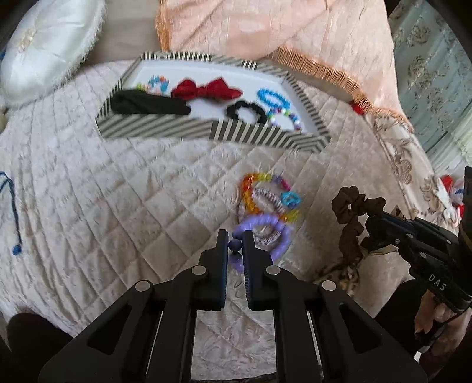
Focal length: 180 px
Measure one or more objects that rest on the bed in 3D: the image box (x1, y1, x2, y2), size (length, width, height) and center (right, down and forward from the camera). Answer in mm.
- striped box lid: [96, 52, 330, 153]; [357, 270, 36]; [-34, -186, 275] mm

